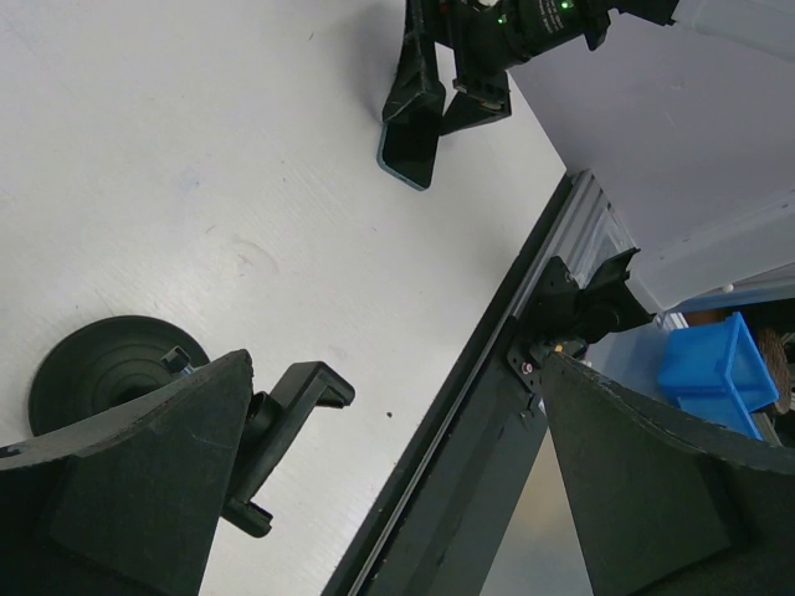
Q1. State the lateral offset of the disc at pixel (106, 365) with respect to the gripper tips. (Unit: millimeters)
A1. 190 to the left

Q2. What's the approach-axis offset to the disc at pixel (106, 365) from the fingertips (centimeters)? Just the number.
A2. 8.7

